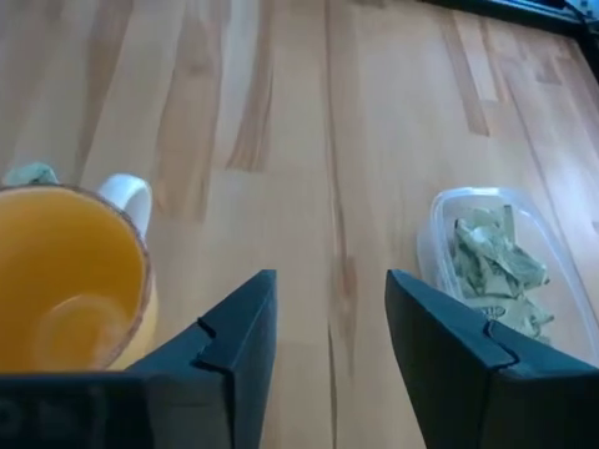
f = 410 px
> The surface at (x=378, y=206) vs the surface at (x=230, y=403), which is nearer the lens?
The surface at (x=230, y=403).
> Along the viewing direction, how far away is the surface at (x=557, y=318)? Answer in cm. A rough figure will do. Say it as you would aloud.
Twenty-eight centimetres.
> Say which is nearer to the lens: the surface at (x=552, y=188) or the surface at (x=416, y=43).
The surface at (x=552, y=188).
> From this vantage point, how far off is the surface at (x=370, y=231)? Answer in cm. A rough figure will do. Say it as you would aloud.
Thirty-two centimetres.
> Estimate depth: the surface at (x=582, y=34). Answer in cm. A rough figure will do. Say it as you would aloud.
Fifty-two centimetres.
